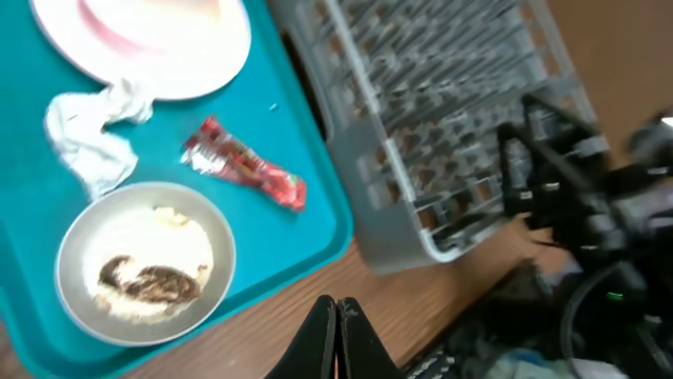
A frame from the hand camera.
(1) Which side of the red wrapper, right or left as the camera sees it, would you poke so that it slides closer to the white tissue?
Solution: right
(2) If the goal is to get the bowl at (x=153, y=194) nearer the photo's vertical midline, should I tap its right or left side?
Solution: left
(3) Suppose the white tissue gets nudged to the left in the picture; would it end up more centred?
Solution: no
